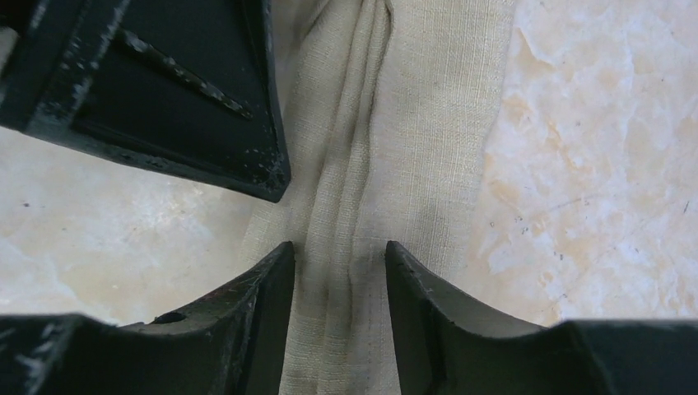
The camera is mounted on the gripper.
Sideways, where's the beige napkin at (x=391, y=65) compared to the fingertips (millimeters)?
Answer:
Estimate: 22 mm right.
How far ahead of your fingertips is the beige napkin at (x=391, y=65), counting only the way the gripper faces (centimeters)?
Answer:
Looks like 6.3 cm.
